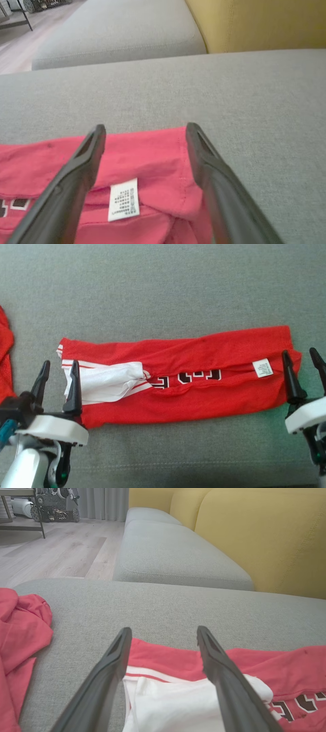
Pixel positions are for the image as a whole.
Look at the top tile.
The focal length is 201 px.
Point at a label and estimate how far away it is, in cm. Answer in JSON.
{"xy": [123, 199], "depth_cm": 16.4}
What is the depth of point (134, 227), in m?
0.151
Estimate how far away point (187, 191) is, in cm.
16.2
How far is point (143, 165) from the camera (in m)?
0.181
